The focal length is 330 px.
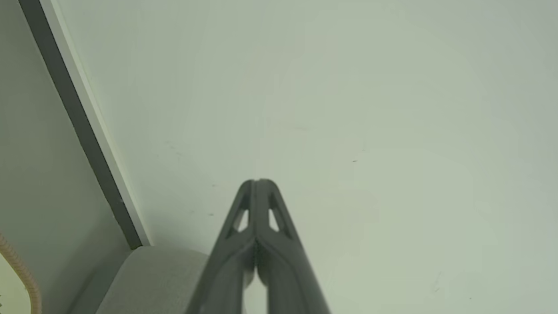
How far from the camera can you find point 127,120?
62.3 centimetres

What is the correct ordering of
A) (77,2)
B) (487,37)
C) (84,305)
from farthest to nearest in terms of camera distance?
(84,305) > (77,2) > (487,37)

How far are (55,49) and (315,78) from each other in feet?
1.520

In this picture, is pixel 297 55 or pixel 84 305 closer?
pixel 297 55

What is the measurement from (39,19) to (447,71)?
661 mm

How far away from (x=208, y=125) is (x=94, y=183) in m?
0.310

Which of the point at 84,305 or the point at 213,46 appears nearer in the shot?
the point at 213,46

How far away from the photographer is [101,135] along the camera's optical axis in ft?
2.094

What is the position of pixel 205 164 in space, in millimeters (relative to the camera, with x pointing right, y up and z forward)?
(-150, -15, 659)

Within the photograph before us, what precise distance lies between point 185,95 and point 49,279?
17.66 inches

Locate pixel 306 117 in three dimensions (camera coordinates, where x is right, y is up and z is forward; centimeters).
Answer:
(4.6, 6.6, 54.6)

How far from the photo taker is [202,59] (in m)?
0.554

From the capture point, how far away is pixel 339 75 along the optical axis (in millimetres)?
505

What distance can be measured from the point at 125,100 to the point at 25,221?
27.9 centimetres

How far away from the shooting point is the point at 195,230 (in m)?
0.750

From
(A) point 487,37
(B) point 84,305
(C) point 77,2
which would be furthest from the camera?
(B) point 84,305

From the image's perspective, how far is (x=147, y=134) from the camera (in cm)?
63.8

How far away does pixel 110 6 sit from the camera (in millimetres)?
525

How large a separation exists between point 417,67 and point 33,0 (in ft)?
2.055

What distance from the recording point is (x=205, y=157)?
649mm

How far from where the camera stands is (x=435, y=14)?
17.50 inches

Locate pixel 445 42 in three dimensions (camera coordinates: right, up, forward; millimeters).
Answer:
(226, 156, 460)

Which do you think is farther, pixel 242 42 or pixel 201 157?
pixel 201 157
